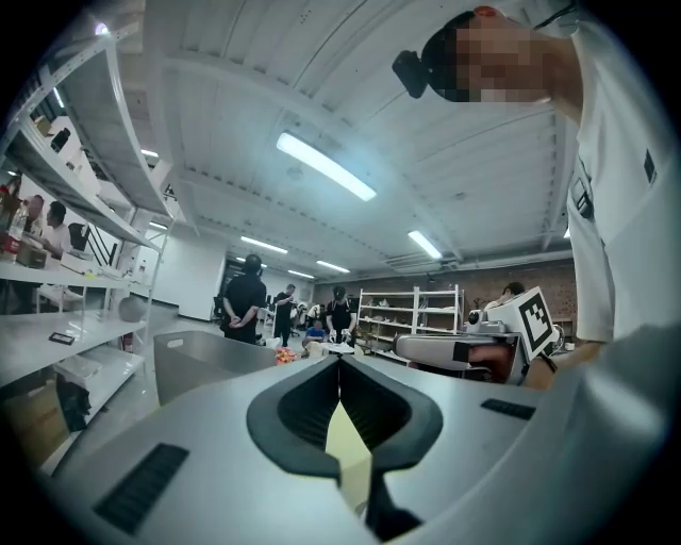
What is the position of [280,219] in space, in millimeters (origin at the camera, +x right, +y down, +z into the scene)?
(-1368, -1275, 3513)

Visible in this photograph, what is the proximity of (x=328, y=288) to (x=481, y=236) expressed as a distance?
492.7 cm

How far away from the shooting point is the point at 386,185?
2.129 m

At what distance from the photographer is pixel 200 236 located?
4446mm

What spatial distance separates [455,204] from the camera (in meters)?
2.121

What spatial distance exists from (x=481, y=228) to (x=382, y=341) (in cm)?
397.5

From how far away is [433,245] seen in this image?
279.6cm

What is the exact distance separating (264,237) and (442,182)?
4711mm

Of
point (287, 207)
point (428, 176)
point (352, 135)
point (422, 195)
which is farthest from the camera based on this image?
point (287, 207)

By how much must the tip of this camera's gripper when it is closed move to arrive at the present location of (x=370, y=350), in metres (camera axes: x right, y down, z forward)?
(0.952, 2.267, 4.463)

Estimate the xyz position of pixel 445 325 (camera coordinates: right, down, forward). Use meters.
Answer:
(2.758, 1.321, 3.644)

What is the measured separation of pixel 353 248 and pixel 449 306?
301.2 centimetres

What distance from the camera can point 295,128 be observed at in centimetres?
141.1

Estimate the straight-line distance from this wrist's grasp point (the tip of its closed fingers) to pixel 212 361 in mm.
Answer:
737

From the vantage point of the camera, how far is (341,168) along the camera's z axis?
1.527m

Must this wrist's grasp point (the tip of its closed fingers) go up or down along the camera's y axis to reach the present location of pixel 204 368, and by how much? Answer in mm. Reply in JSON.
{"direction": "down", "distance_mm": 200}

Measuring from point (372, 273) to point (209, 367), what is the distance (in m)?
5.682

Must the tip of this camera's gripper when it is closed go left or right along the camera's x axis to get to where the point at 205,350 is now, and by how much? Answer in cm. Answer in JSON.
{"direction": "left", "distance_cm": 56.4}

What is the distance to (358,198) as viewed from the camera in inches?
99.15

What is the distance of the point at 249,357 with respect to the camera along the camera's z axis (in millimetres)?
544

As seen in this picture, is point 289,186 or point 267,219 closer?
point 289,186

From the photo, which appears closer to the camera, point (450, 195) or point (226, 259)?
point (450, 195)

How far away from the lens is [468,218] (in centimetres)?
232.3

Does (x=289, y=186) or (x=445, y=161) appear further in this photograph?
(x=289, y=186)

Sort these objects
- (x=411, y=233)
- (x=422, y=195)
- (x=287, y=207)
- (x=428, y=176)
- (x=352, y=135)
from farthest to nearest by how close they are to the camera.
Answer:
(x=287, y=207) → (x=411, y=233) → (x=422, y=195) → (x=428, y=176) → (x=352, y=135)

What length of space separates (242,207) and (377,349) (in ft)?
17.189

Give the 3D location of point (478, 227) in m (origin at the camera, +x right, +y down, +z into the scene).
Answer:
(2.660, -0.906, 2.450)
